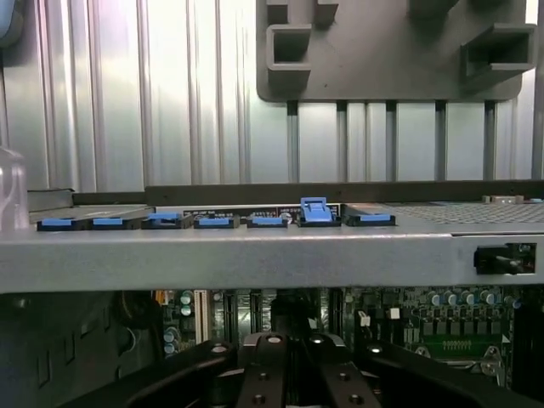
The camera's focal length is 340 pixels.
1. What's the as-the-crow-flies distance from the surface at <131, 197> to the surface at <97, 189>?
2.9cm
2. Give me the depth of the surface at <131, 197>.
26.9cm
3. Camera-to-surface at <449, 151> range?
26.9cm
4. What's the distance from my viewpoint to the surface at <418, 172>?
26.9cm
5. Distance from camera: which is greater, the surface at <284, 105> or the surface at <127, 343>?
the surface at <284, 105>
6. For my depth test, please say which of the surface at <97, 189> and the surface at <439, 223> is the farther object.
the surface at <97, 189>
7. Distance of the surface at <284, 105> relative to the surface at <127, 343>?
20.6cm
